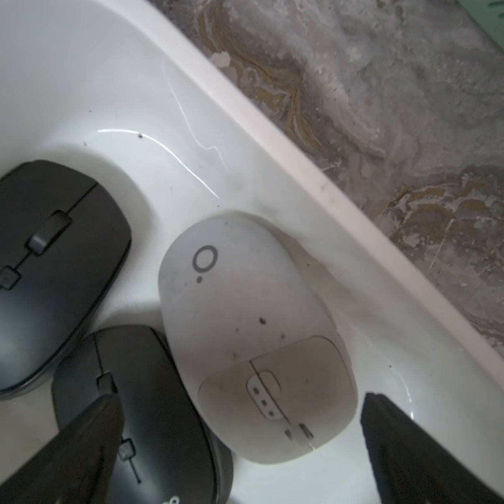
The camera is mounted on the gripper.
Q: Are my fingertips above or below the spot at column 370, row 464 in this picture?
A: above
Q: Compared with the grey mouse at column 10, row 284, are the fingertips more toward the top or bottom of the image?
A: bottom
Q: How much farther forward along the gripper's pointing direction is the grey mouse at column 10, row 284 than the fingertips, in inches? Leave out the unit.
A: 0.8
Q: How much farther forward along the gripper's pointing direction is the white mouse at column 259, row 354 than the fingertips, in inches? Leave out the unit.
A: 0.4
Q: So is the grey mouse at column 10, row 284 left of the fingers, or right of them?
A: left
